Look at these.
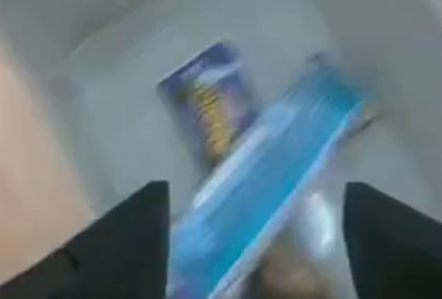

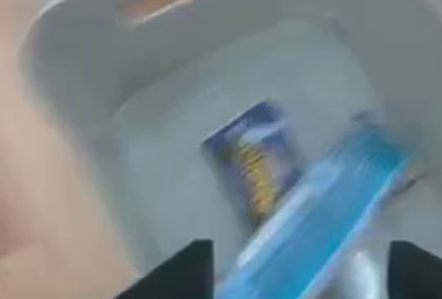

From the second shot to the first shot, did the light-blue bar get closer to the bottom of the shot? no
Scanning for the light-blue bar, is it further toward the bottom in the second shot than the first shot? yes
